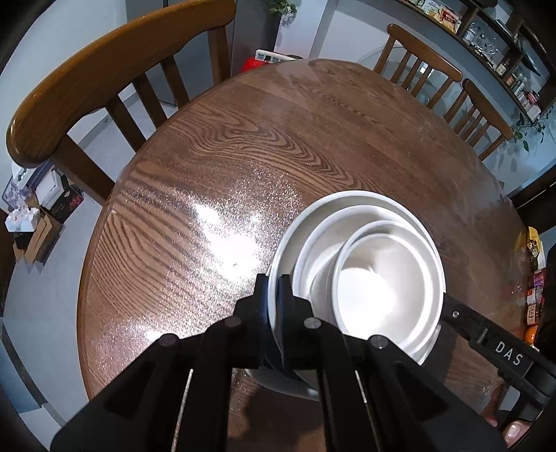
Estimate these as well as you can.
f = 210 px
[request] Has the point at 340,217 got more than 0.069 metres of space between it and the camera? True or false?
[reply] true
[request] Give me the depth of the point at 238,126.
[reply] Maybe 0.230 metres.
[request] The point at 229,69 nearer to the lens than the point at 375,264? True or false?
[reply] false
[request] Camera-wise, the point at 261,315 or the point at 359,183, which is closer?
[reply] The point at 261,315 is nearer the lens.
